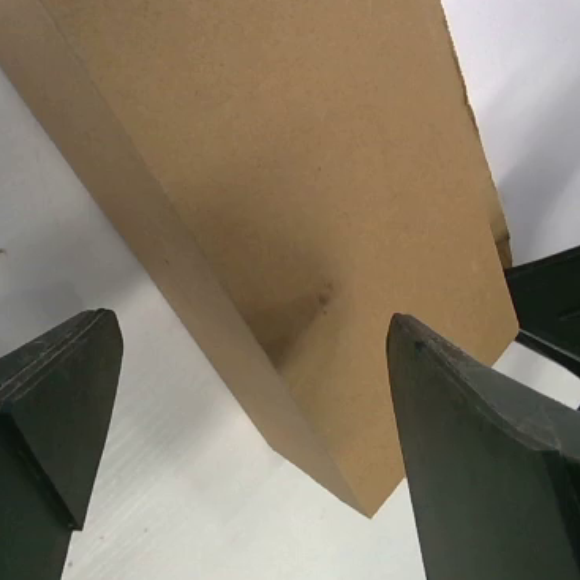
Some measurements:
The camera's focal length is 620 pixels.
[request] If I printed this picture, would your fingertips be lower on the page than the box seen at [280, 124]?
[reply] Yes.
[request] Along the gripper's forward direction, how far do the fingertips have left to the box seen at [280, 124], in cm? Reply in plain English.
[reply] The along-axis distance from the fingertips to the box works out to 3.0 cm.
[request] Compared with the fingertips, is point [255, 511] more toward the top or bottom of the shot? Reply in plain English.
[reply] Point [255, 511] is nearer the bottom of the shot than the fingertips.
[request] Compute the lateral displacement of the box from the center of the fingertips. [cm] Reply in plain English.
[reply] For the fingers to line up with the box, the hand should shift 0.7 cm right.
